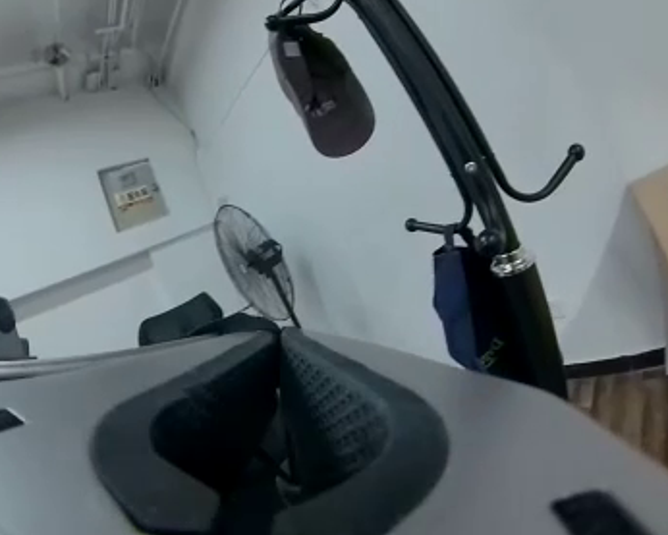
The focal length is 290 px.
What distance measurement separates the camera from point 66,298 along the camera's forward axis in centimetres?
184.1

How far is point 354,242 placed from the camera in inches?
71.77

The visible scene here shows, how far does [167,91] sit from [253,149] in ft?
5.18

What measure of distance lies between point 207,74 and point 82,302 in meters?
2.27

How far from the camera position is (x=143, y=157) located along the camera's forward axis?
2279 millimetres

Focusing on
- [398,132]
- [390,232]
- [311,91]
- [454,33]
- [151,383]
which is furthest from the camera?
[390,232]

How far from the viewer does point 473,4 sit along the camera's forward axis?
840mm

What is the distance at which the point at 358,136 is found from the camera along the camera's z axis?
0.50 meters

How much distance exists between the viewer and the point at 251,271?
6.662 ft

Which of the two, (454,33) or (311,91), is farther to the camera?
(454,33)

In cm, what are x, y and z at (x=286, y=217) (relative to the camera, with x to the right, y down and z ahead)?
(-34.6, -36.4, 213.0)

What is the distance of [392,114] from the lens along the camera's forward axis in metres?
1.29

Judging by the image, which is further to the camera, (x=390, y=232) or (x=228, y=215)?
(x=228, y=215)

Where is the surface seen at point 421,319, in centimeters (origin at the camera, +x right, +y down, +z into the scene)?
(51.0, 31.0, 176.5)

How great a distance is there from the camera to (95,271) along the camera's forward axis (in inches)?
78.97

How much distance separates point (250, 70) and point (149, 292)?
2.06m

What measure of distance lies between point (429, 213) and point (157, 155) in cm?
252.3

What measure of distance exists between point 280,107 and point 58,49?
1867 millimetres

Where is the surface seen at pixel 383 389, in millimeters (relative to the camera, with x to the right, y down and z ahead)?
(13, 32, 80)

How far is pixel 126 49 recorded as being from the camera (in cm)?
174.1

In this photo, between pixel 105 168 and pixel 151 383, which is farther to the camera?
pixel 105 168

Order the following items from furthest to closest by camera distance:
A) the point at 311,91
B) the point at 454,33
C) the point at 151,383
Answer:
the point at 454,33 > the point at 311,91 > the point at 151,383

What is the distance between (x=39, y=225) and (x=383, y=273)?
8.802 feet
